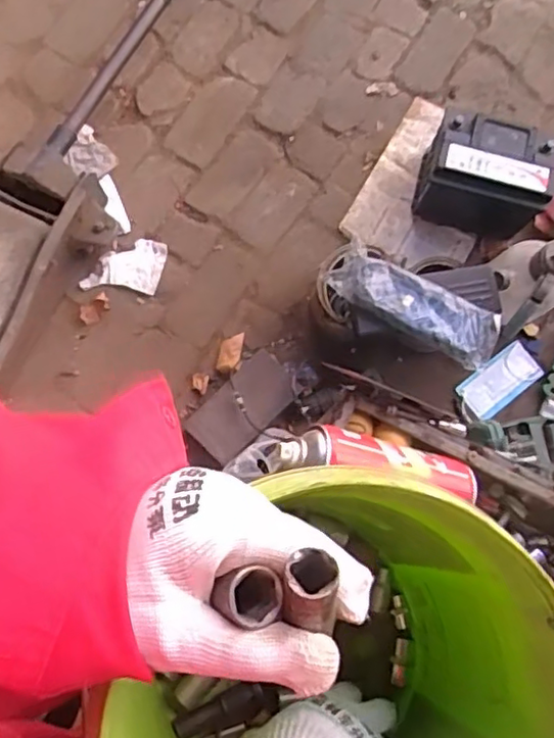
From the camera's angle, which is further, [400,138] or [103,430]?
[400,138]

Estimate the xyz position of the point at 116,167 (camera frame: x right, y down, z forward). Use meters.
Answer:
(-0.339, -0.423, 1.373)

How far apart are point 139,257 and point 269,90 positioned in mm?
475

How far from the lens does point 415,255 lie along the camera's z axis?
4.541 feet

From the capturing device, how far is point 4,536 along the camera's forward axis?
0.268 m

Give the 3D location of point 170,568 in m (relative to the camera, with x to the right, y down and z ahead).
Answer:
(-0.042, 0.079, 0.256)

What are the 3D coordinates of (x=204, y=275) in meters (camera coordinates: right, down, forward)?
(-0.149, -0.194, 1.349)

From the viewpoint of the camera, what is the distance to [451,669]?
19.50 inches

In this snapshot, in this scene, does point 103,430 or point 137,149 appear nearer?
point 103,430

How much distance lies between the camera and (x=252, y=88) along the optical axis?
4.706 ft

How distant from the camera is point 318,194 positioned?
139.6cm

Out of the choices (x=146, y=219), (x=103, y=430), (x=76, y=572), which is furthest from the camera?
(x=146, y=219)

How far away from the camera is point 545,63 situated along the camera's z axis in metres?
1.481

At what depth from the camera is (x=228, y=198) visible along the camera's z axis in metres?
1.371

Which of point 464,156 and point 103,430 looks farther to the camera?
point 464,156

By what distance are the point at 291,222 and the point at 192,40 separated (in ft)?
1.535

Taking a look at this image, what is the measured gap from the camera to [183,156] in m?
1.389

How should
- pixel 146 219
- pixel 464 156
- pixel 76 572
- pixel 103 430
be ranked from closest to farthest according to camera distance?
pixel 76 572
pixel 103 430
pixel 464 156
pixel 146 219

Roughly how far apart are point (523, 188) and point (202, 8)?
31.54 inches

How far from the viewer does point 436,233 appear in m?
1.391

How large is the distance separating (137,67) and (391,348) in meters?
0.822

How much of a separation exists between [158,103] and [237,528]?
1.338 m

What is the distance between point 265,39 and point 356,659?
52.58 inches
